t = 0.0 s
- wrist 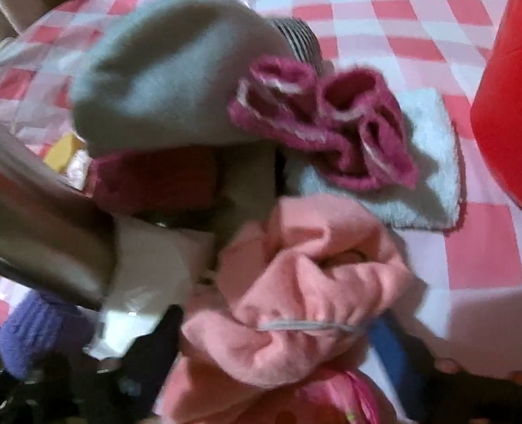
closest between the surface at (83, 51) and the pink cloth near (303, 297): pink cloth near (303, 297)
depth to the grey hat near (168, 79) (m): 0.103
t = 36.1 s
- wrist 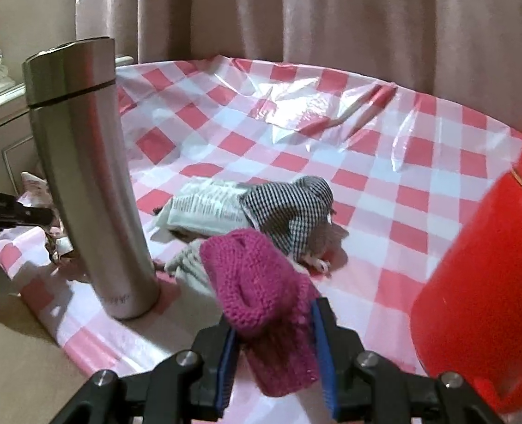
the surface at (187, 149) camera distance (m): 0.517
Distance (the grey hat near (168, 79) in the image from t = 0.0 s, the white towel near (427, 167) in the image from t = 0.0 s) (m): 0.136
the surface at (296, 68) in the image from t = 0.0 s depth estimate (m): 0.101
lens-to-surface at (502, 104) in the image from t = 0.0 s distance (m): 0.112
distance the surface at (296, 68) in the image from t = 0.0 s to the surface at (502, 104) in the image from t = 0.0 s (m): 0.127
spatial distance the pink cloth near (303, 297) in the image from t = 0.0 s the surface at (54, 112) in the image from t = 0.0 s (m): 0.421
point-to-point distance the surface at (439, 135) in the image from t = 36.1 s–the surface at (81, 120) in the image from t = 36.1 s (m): 0.552
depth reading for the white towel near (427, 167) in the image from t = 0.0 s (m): 0.136
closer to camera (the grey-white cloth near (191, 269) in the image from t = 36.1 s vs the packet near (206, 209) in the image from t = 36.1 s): grey-white cloth
